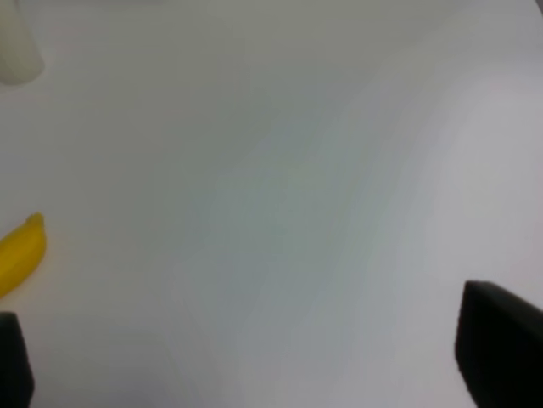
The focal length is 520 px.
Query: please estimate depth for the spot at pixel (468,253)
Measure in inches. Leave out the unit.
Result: 16
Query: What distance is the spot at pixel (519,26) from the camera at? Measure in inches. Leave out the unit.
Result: 23
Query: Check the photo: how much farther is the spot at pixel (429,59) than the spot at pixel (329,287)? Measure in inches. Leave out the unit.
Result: 6
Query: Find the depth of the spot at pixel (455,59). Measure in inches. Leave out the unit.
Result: 22
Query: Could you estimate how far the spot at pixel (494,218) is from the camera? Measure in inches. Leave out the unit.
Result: 17
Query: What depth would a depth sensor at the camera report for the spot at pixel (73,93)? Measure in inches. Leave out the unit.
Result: 20
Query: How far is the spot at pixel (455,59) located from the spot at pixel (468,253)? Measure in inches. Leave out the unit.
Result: 9
